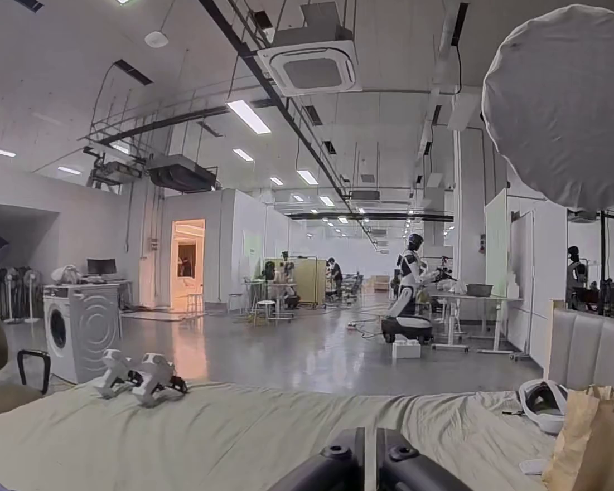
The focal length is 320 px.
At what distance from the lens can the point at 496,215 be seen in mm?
3919

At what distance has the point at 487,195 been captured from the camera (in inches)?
219.53

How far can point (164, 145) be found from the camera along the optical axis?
291.76 inches

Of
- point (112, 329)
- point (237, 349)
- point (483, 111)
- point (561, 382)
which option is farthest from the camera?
point (237, 349)

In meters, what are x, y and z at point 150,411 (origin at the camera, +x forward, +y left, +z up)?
(0.908, 0.558, -0.522)

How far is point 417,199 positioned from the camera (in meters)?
7.289

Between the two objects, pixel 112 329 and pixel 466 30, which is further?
pixel 466 30

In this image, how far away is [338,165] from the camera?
8091mm

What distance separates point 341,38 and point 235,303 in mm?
5867

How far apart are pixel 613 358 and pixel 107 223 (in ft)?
28.227

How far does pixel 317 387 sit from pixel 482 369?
1.703m

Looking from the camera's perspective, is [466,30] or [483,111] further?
[466,30]

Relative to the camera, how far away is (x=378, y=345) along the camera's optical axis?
407.5 centimetres

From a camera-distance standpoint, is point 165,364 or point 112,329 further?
point 112,329

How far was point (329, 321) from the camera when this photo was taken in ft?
19.311

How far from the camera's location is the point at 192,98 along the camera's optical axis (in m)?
6.583

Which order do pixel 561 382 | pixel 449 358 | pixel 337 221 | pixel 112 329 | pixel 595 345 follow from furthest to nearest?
pixel 337 221
pixel 449 358
pixel 112 329
pixel 561 382
pixel 595 345

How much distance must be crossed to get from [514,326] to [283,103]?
15.679 ft

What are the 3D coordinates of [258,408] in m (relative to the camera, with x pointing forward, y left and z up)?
(0.970, 0.182, -0.537)

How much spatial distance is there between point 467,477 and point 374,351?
3.375 m

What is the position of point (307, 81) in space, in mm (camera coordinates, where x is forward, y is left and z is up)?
(3599, 68, 2001)

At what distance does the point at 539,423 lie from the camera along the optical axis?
0.633 meters

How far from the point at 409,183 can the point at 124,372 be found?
7500mm
